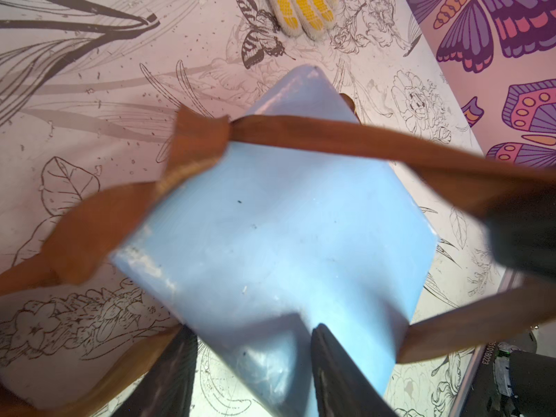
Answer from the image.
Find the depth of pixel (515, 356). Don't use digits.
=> thirty centimetres
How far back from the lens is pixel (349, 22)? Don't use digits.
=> thirty-two centimetres
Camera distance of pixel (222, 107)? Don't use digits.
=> nineteen centimetres
